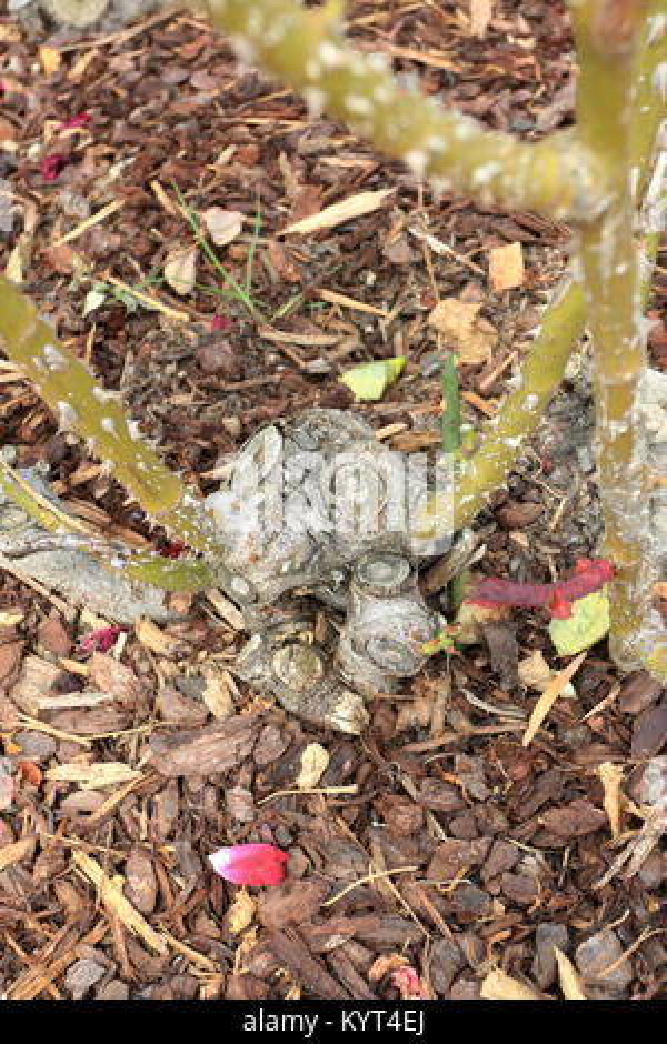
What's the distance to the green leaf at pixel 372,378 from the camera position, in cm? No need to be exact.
I'd say 82cm.
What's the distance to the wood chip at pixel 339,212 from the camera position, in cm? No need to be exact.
I'd say 89cm.
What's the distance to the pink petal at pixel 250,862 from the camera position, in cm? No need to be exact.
I'd say 72cm.
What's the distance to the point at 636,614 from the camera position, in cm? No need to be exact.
I'd say 70cm.
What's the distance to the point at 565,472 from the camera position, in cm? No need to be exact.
I'd say 78cm.
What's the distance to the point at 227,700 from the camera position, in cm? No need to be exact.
I'd say 77cm.
